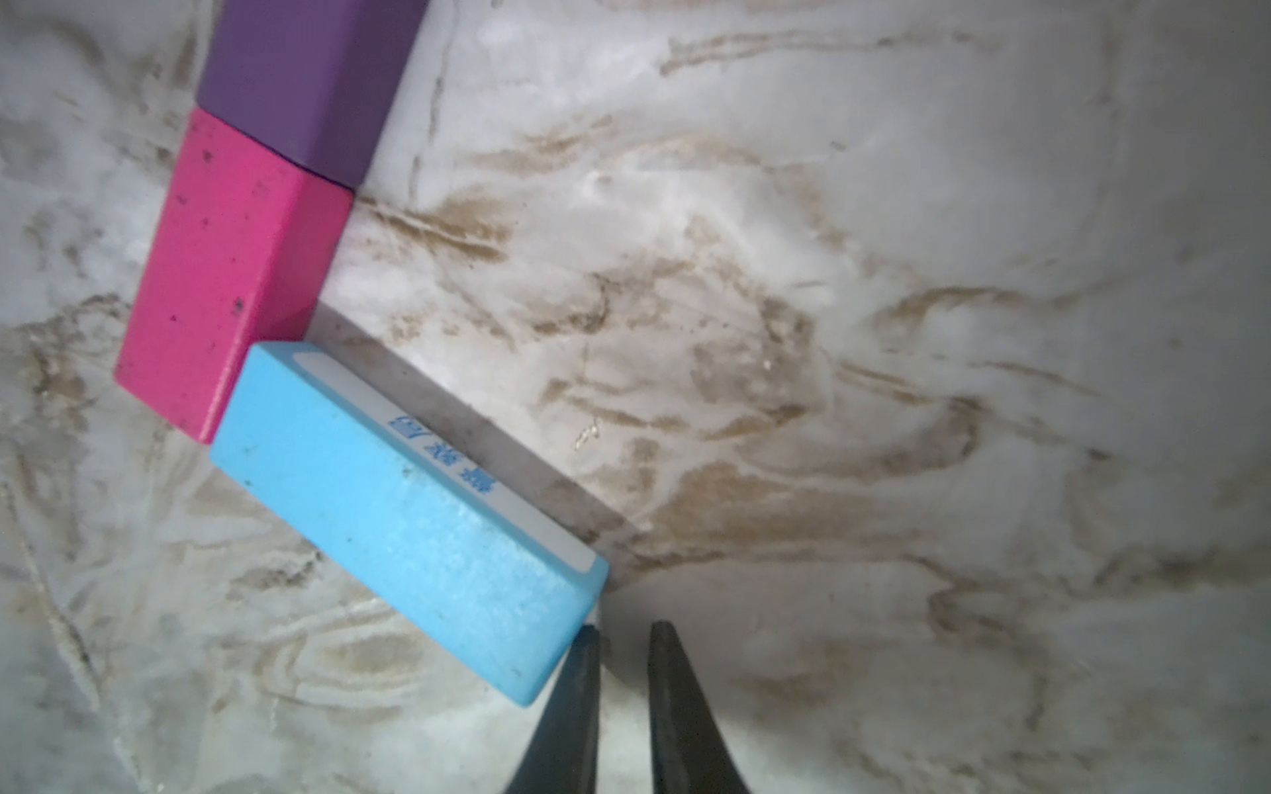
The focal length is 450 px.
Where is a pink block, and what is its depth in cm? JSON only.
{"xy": [253, 219], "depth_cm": 9.0}
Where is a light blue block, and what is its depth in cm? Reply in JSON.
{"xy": [399, 508], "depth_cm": 8.9}
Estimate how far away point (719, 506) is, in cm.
9.2
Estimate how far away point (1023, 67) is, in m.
0.076
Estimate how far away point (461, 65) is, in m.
0.094
